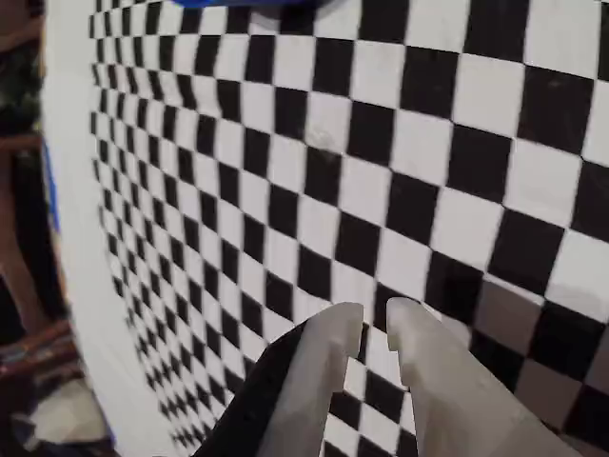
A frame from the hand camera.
Query: What is the depth value of the spot at pixel 163,104? I need it in mm. Use a full sentence.
Result: Judging by eye, the spot at pixel 163,104 is 264 millimeters from the camera.
Query: Between the spot at pixel 155,17 and the spot at pixel 108,120, which is nearer the lens? Use a full sentence.
Result: In the depth comparison of the spot at pixel 108,120 and the spot at pixel 155,17, the closer one is the spot at pixel 155,17.
Query: The spot at pixel 536,145 or the spot at pixel 339,174: which one is nearer the camera? Use a full sentence.
Result: Between the spot at pixel 536,145 and the spot at pixel 339,174, the one closer to the camera is the spot at pixel 536,145.
Query: what is distance between the spot at pixel 108,120 and the spot at pixel 137,76
I need it in mm. Use a full sentence.
Result: The distance separating the spot at pixel 108,120 and the spot at pixel 137,76 is roughly 71 millimeters.
Query: how far is it the spot at pixel 536,145 to the spot at pixel 155,17
I need it in mm. Use a full sentence.
Result: From the spot at pixel 536,145 to the spot at pixel 155,17 it is 216 millimeters.
Query: how far away is the spot at pixel 339,174 from the spot at pixel 224,397
I need it in mm. Use a full sentence.
Result: The spot at pixel 224,397 and the spot at pixel 339,174 sit about 188 millimeters from each other.
Query: What is the distance between the camera and the spot at pixel 224,397? I need it in mm. Use a full sentence.
Result: Relative to the camera, the spot at pixel 224,397 sits at a depth of 301 millimeters.
